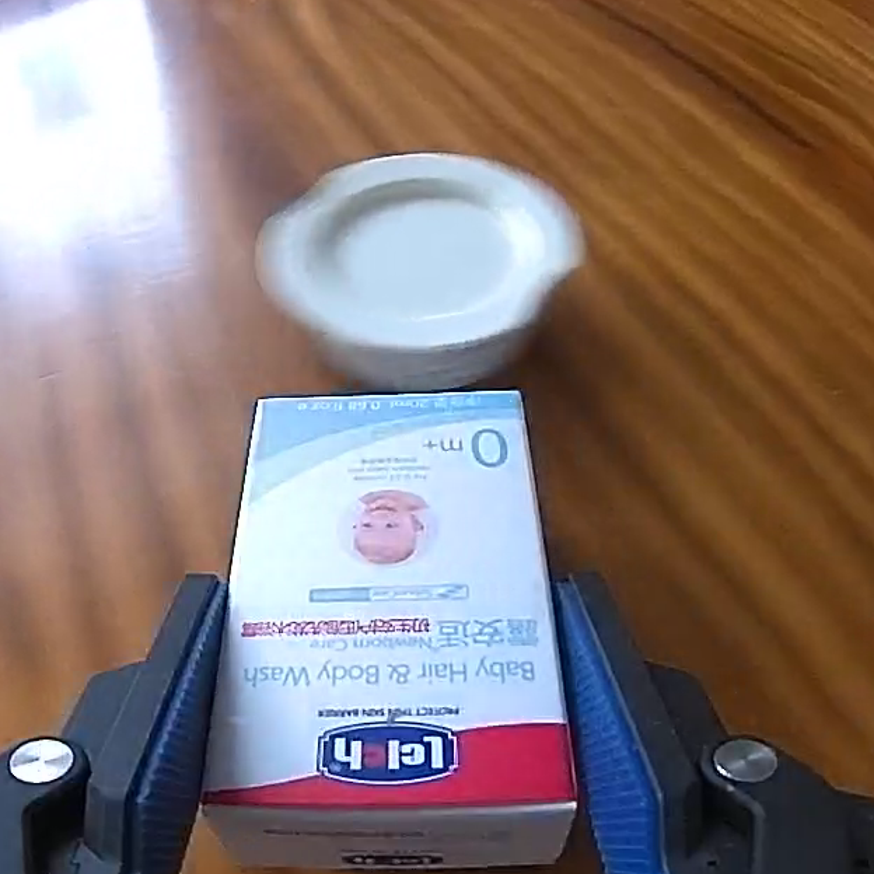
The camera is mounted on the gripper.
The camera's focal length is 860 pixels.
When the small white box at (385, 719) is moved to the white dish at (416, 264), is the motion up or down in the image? up
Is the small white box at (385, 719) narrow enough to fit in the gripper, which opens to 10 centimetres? yes
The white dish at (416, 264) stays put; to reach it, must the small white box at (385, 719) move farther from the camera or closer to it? farther
